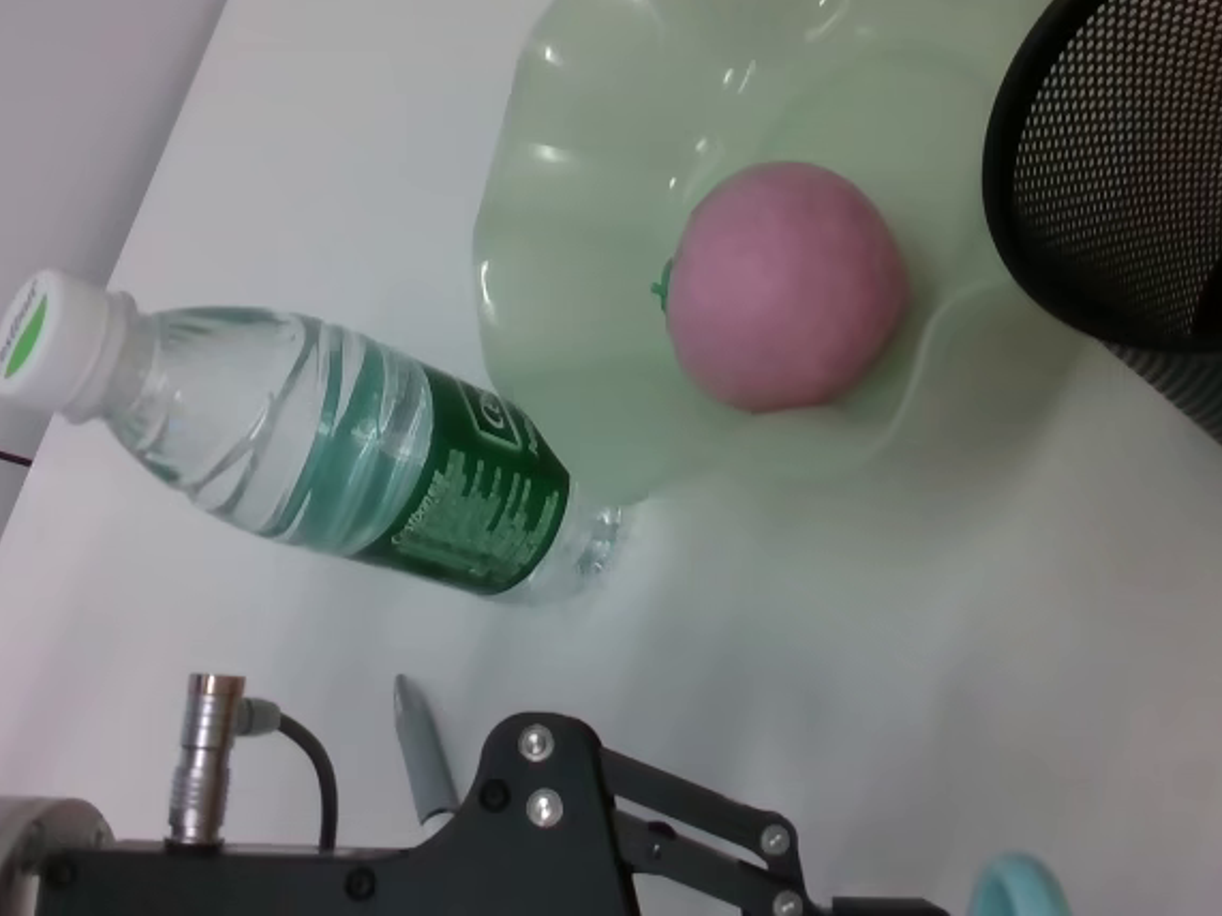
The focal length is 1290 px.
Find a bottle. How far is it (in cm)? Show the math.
Location: (298, 429)
Edge pixels: (1, 332), (614, 536)
Span in the image = √((614 - 1)² + (536 - 332)²) = 646 px
Physical span ≈ 17.8 cm
Distance from the camera = focal length · physical span / span in the image = 1290 · 17.8 / 646 = 35.5 cm
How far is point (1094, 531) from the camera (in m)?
0.301
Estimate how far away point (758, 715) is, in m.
0.347
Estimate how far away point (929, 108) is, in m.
0.373
